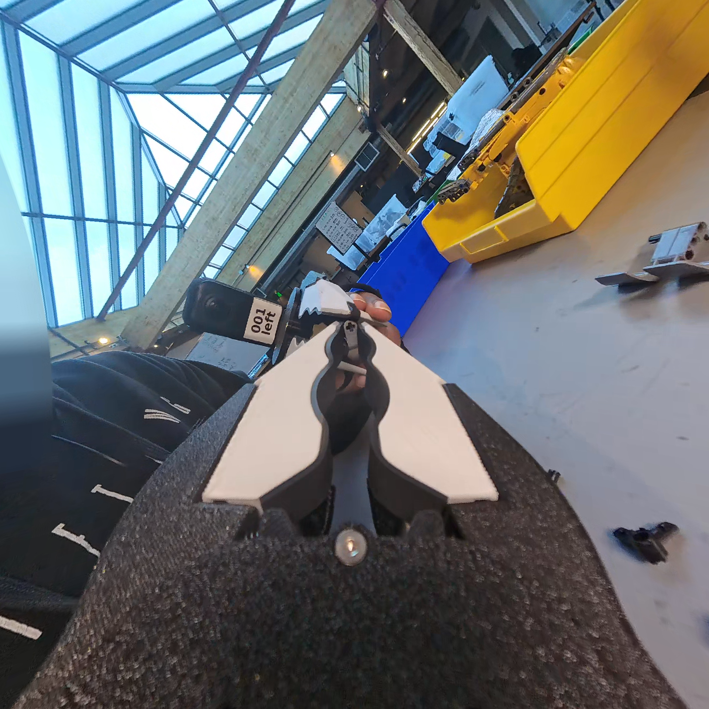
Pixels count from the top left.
**Question:** From the camera, how far is point <455, 7>? Roughly is fine. Say it as you would aloud.
**Answer:** Four hundred ninety centimetres

**Question:** how far point <332, 429> from point <174, 504>
Roughly is fine. Say it as you would aloud.
**Answer:** Thirty-three centimetres

**Question:** How far does the camera sit from point <334, 213>? Roughly is fine. Say it as you would aloud.
**Answer:** Two hundred twenty-four centimetres

**Question:** Can you see whether point <305, 6> or point <332, 429> is farther from the camera?
**Answer:** Point <305, 6>

**Question:** From the camera's point of view, is point <174, 504> more than 8 centimetres away?
**Answer:** No

**Question:** farther from camera: point <407, 25> than point <521, 530>?
**Answer:** Yes

